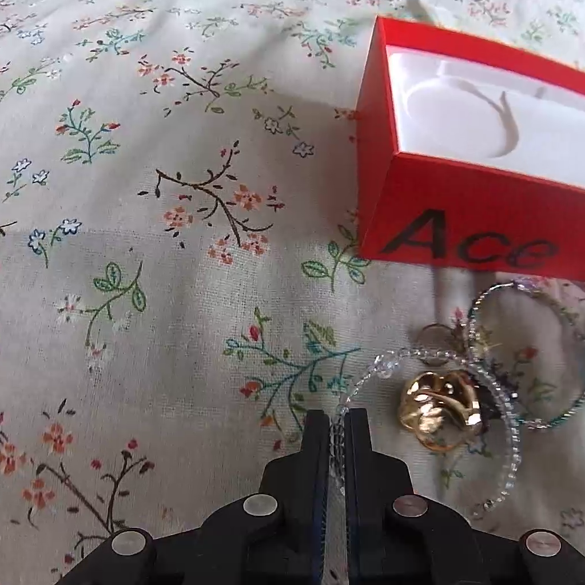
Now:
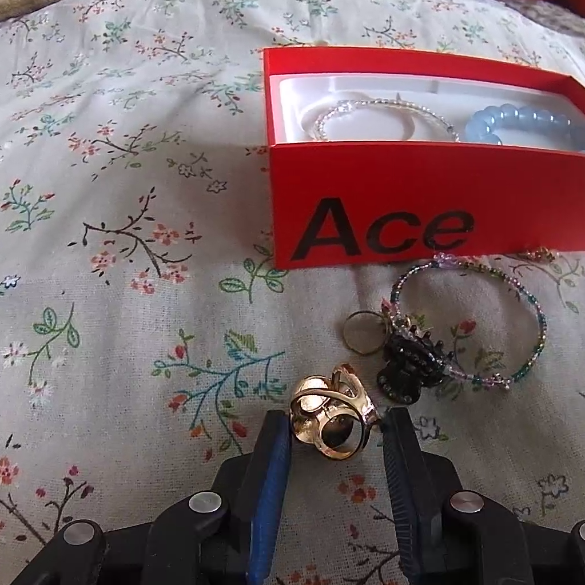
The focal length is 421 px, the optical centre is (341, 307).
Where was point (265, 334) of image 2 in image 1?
[344, 327]
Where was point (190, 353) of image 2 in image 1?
[266, 337]
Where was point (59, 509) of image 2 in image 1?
[116, 483]
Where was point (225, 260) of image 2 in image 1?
[309, 239]
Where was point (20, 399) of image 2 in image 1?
[76, 360]
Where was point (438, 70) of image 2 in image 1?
[548, 77]
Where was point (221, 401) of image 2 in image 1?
[294, 394]
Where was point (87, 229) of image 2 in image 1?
[161, 177]
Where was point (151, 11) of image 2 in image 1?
out of view
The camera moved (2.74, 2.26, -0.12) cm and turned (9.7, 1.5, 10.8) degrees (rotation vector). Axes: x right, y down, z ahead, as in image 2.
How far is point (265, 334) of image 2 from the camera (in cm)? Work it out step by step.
Same point in image 1: (344, 327)
Lens distortion: small
Corrected for the turn = (344, 327) rotated by (-9.7, -1.5, -10.8) degrees = (344, 399)
Disparity in x = 344 - 265 = 79 px
Pixels from centre = 344 - 341 = 3 px
Depth = (focal length × move right - pixels from centre × move ahead) / disparity = (421 × 2.74 - 3 × (-0.12)) / 79 = (1153.54 - (-0.36)) / 79 = 1153.9 / 79 = 14.6 cm
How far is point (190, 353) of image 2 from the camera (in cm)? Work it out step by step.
Same point in image 1: (266, 337)
Lens distortion: too large to triangulate
Estimated depth ≈ 13.8 cm
